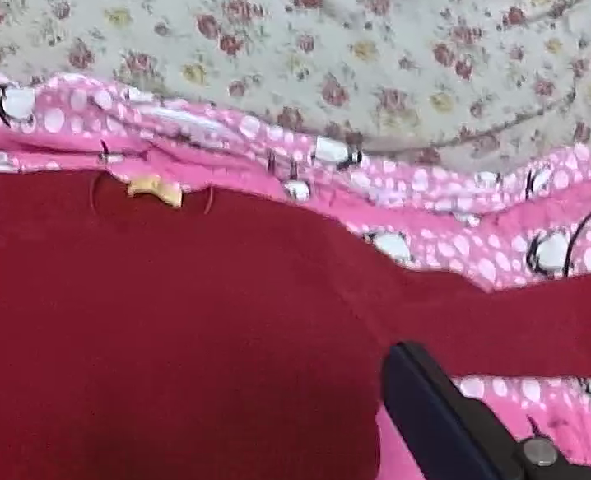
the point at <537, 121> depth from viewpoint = 522 mm
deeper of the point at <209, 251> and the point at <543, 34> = The point at <543, 34>
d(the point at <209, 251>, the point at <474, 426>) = 285 mm
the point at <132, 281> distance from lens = 310 mm
